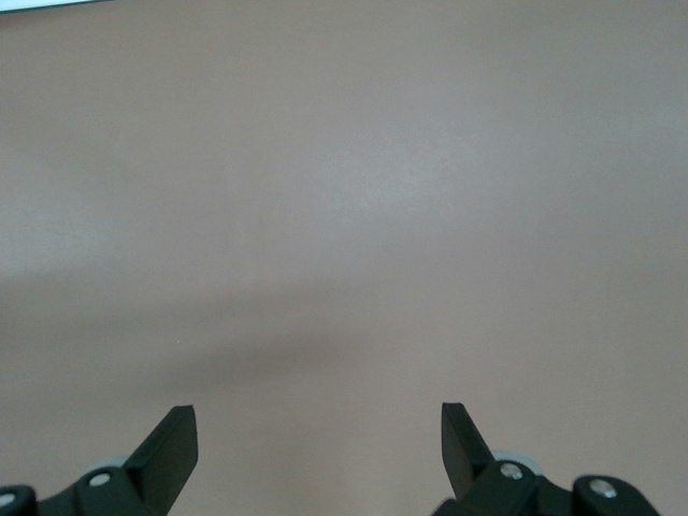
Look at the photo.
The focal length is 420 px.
What's the camera depth reading for point (17, 110)? Measure in inches. No need to be exact. Answer: 24 in
distance camera point (190, 310)
Measure in inches. No need to be exact. Answer: 25 in
What depth would a depth sensor at the camera report for point (276, 60)? Measure in inches. No need to be exact. Answer: 24 in
Give me the range from the camera to point (63, 108). Measure in inches. No need to be exact. Answer: 24 in
Would point (619, 377) be more than 16 in from the camera in this shot? (yes/no) Answer: yes
From the camera, how far is point (574, 95)? Measure in inches. No need to be exact. Answer: 24 in
